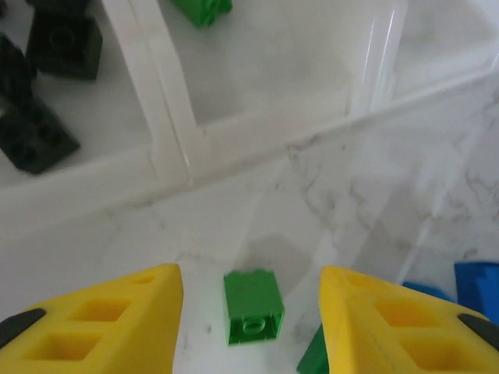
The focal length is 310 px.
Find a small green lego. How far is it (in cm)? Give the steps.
Pixel: (252, 305)
Opposite edges: (251, 270), (257, 341)
Apparent span = √((257 − 251)² + (341 − 270)²) = 71 px
Physical span ≈ 4.2 cm
Distance = focal length × physical span ÷ apparent span = 310 × 4.2 ÷ 71 = 18.3 cm
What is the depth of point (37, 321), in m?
0.06
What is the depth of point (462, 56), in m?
0.20
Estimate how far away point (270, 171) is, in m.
0.21
